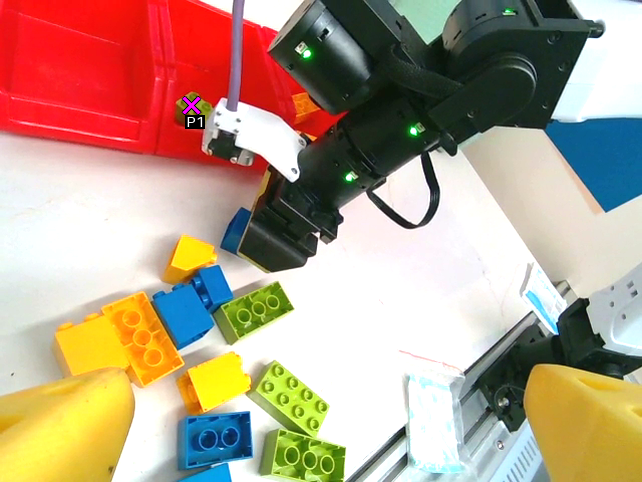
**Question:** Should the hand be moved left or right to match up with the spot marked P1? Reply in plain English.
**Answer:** Going by the photo, left.

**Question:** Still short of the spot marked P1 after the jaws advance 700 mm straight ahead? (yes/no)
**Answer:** No

